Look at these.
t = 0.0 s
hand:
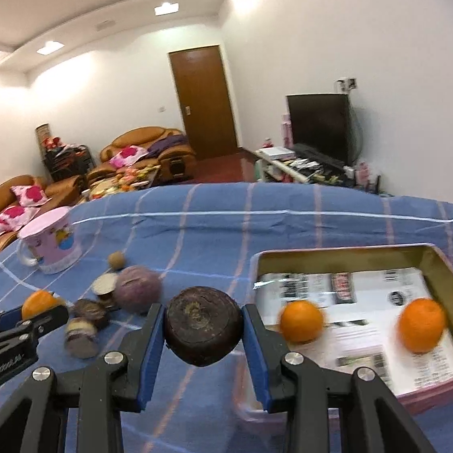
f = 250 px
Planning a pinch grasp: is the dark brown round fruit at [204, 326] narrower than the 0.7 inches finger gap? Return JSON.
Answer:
{"result": false}
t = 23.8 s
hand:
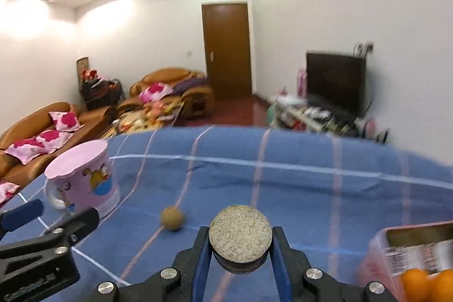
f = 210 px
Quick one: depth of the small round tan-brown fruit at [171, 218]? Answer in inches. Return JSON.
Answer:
{"result_in": 8.3}
